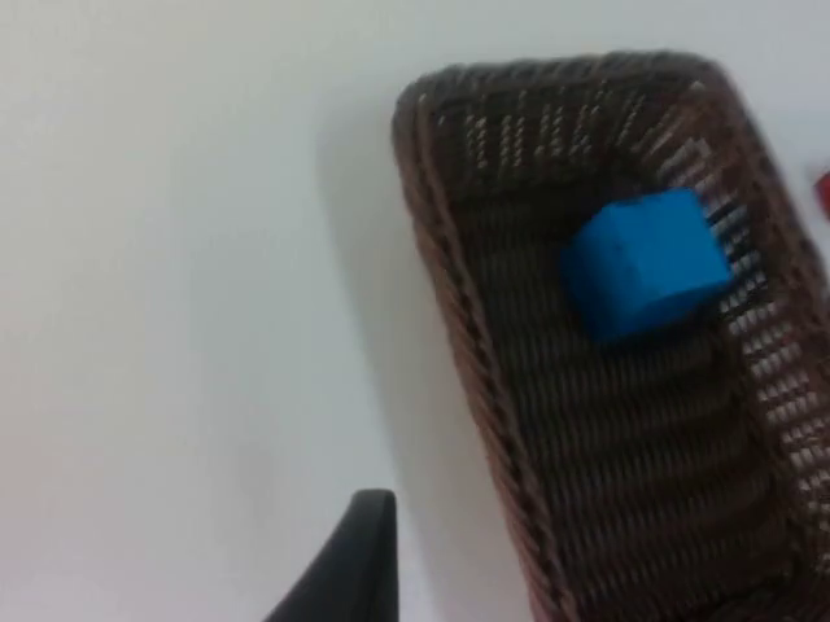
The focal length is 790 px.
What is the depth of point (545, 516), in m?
0.302
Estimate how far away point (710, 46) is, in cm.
51.0
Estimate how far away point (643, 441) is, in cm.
38.8
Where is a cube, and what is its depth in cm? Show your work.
Location: (646, 263)
Edge pixels: (570, 302), (711, 228)
Span in pixels = sqrt((711 - 570)**2 + (302 - 228)**2) = 159 px
Physical span ~ 7.4 cm
Depth = focal length * physical span / span in pixels = 790 * 7.4 / 159 = 36.8 cm
